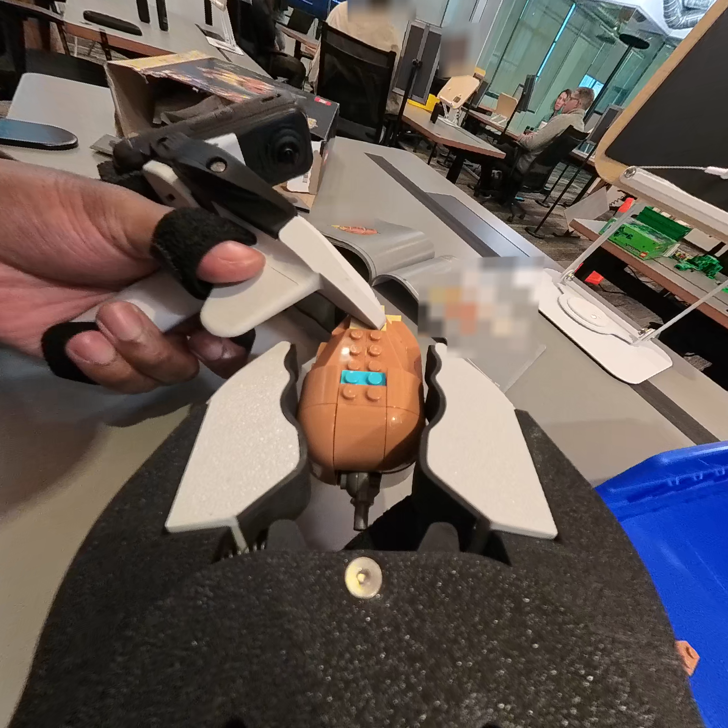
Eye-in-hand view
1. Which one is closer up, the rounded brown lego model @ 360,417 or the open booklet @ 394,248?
rounded brown lego model
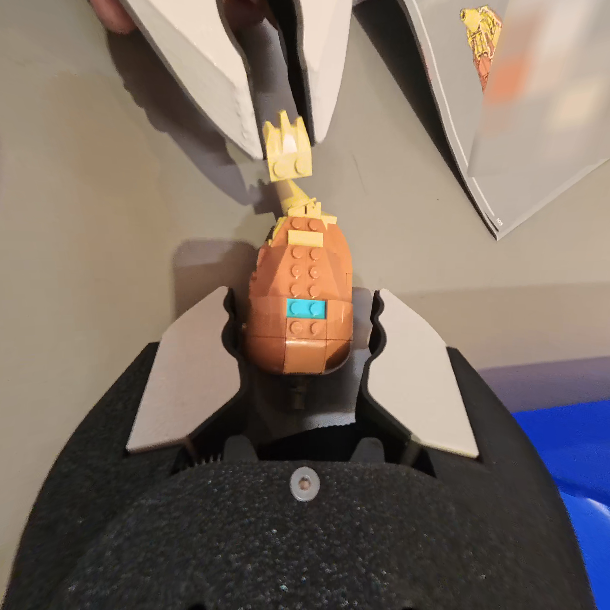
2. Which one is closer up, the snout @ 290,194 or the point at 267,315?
point at 267,315
